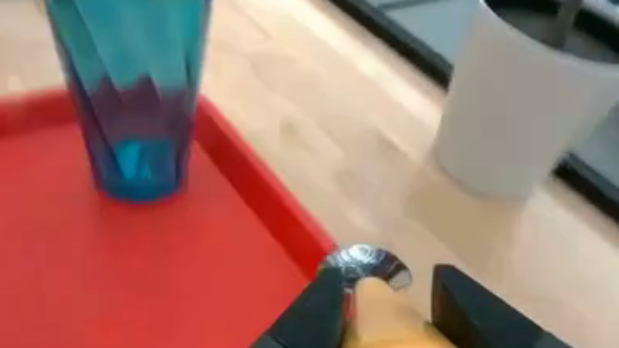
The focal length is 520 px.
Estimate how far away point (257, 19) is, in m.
0.539
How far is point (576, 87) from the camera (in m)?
0.325
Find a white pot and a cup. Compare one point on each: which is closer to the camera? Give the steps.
White pot: at (535, 94), depth ≈ 33.8 cm
Cup: at (133, 104), depth ≈ 27.7 cm
Depths: 27.7 < 33.8
Closer: cup
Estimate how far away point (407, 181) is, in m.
0.414
